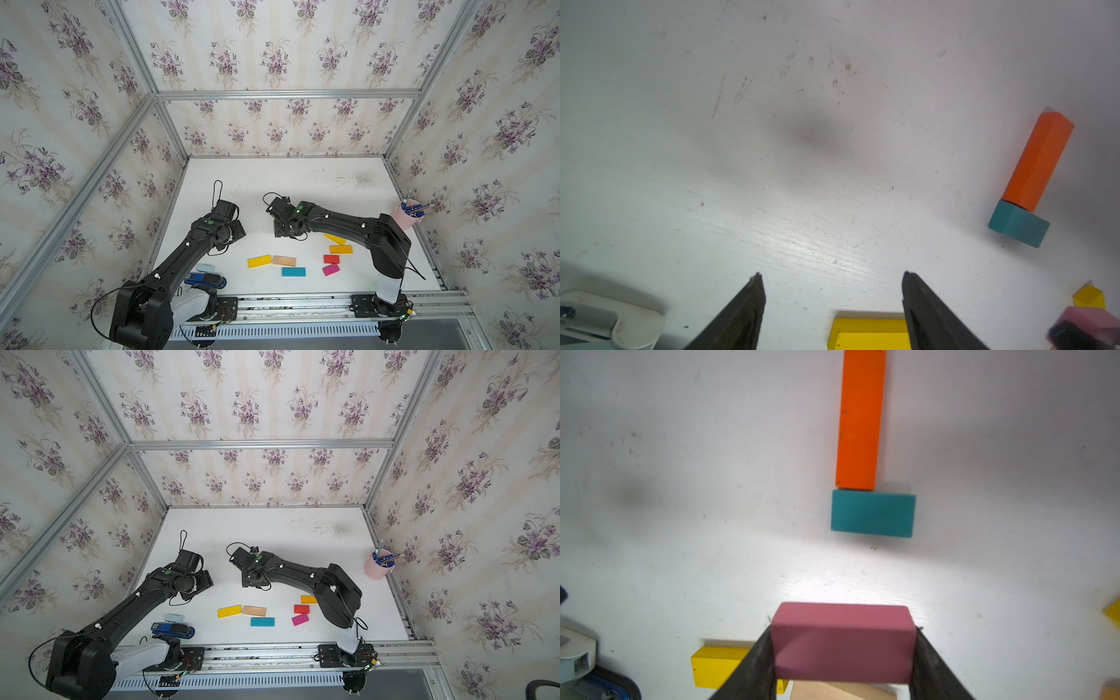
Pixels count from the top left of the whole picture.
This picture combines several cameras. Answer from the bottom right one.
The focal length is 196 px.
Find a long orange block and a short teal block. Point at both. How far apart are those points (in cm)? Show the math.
Long orange block: pixel (859, 419), depth ≈ 13.4 cm
Short teal block: pixel (872, 513), depth ≈ 13.9 cm
Offset in the image plane ≈ 6.1 cm
Depth offset = 13.9 - 13.4 = 0.5 cm
Total distance = √(offset in the image plane² + depth offset²) = √(6.1² + 0.5²) = 6.1 cm
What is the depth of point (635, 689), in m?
0.21
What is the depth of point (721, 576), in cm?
17.7
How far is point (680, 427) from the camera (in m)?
0.17
